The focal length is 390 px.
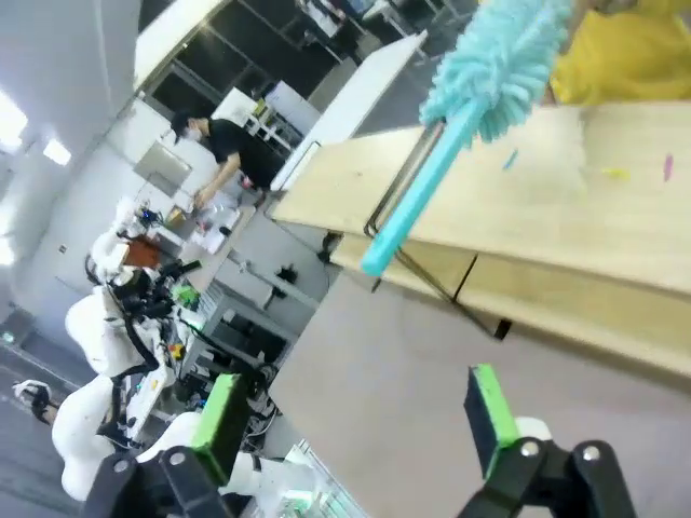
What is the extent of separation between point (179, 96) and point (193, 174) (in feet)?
4.26

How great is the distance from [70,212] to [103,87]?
7.600ft

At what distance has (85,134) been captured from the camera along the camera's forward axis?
4.13 m

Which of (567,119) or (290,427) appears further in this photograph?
(290,427)

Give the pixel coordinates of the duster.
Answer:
(497, 65)

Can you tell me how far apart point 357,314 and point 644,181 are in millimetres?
804

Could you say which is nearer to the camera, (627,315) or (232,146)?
(627,315)

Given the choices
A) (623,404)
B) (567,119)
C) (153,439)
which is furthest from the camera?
(153,439)

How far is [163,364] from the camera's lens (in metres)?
2.25

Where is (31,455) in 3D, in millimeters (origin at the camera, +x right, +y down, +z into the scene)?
(-3216, 1935, 2720)

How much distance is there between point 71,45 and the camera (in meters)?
2.09

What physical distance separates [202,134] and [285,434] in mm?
2021

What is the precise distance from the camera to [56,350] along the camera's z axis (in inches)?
184.41

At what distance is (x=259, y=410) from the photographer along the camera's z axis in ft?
8.11

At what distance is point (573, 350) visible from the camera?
0.54 metres

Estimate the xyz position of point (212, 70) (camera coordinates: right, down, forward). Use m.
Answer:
(-2.132, -3.132, 5.456)

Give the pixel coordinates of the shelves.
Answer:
(540, 183)

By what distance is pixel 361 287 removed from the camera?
3.438ft

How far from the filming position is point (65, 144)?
3554mm
